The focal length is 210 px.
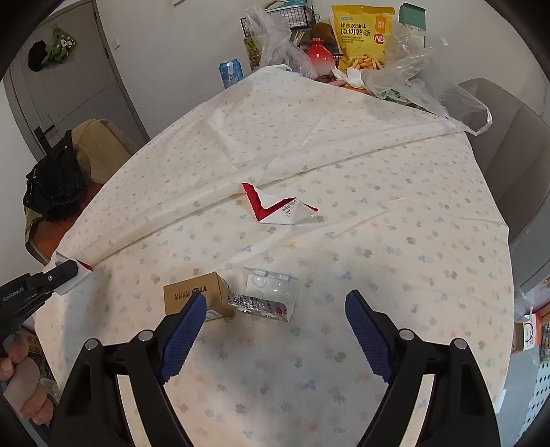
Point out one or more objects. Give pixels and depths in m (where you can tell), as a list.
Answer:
- red vase [320,58]: 0.456 m
- cloth [275,120]: 0.338 m
- small brown cardboard box [182,293]: 0.137 m
- clear plastic blister pack [268,292]
- yellow snack bag [361,38]
- blue can [231,73]: 0.474 m

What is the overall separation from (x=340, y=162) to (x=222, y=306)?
0.21 m

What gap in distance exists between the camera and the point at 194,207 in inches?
8.47

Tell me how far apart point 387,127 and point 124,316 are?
1.471 ft

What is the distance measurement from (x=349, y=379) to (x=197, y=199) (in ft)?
0.70

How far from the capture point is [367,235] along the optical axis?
176 millimetres

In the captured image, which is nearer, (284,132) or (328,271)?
(328,271)

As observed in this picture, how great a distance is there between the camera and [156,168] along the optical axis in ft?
1.05

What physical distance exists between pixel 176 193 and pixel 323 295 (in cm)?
22.0

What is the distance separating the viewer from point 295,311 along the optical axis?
14.9 centimetres

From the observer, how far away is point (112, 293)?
0.595ft

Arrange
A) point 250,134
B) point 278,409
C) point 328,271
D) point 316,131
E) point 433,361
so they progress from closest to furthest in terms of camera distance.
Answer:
point 433,361, point 278,409, point 328,271, point 316,131, point 250,134

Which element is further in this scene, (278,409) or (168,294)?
(168,294)

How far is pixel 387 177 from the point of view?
21.5 cm

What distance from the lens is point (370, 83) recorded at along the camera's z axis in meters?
0.25

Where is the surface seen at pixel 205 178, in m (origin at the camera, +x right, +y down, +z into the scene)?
(-0.091, -0.076, 0.261)

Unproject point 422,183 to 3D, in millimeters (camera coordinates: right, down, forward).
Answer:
(177, -62, 202)

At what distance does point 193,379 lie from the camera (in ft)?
0.41
